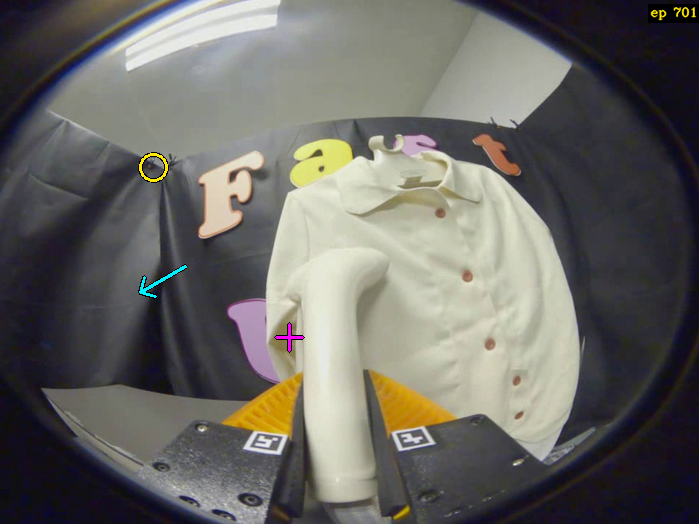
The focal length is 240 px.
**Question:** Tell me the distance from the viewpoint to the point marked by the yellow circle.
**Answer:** 67.0 cm

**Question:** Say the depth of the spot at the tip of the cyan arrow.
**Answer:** 47.2 cm

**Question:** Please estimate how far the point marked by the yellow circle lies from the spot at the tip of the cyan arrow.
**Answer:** 64.8 cm

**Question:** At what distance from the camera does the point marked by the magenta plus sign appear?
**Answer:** 23.7 cm

